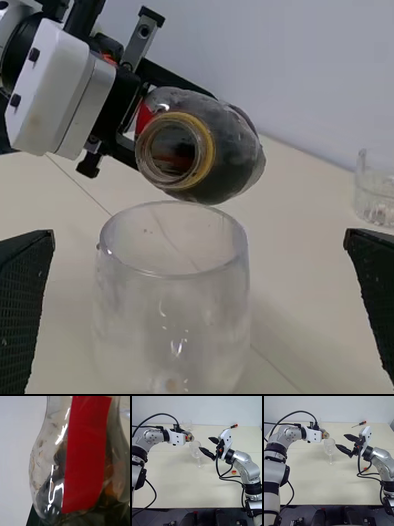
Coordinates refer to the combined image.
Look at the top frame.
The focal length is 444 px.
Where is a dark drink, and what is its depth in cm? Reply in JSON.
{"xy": [234, 163], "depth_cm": 17.8}
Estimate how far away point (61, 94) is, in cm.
18.5
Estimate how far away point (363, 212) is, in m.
0.561
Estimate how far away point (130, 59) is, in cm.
22.3
